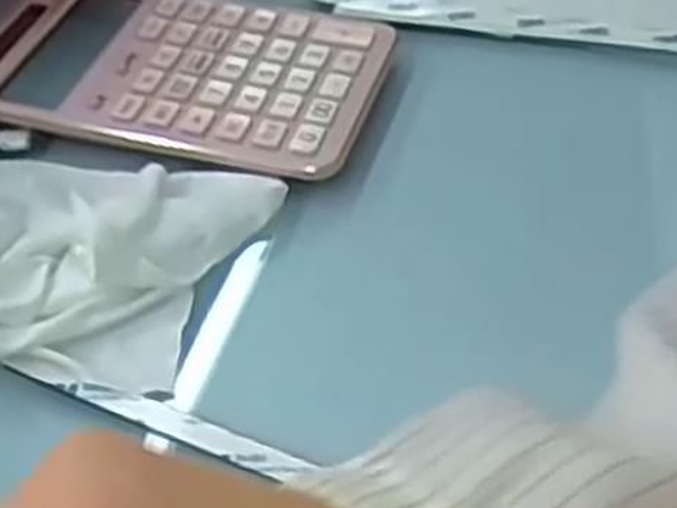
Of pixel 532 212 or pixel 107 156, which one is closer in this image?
pixel 107 156

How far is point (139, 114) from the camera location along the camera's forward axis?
0.46 metres

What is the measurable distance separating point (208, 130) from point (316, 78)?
0.179ft

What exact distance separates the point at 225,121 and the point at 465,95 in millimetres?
137

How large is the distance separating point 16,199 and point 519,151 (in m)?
0.25

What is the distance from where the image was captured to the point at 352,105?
458 mm

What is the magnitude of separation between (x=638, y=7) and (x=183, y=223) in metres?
0.24

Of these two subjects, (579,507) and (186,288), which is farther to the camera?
(186,288)

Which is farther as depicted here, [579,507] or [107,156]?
[107,156]

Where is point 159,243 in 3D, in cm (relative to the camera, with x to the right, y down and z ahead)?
(-6.4, -0.4, 40.0)

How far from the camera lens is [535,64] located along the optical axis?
20.08 inches

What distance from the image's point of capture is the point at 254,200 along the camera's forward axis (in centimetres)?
42.5

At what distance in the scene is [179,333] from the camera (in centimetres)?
38.4

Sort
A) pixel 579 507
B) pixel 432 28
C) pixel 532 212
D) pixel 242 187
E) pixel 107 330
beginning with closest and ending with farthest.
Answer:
1. pixel 579 507
2. pixel 107 330
3. pixel 242 187
4. pixel 432 28
5. pixel 532 212

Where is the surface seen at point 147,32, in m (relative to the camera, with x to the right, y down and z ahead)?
(-0.084, -0.097, 0.497)

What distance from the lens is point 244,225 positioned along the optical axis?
1.371 ft

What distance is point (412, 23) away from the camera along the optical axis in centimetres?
51.5

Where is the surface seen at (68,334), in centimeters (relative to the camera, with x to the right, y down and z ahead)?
(-9.1, 2.7, 37.8)

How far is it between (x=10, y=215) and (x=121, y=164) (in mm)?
50

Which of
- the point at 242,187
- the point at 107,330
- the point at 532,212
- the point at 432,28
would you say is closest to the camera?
the point at 107,330

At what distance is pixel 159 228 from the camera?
0.41 metres

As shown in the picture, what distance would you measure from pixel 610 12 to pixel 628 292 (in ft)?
0.59

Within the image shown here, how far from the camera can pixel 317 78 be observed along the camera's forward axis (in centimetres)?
47.3
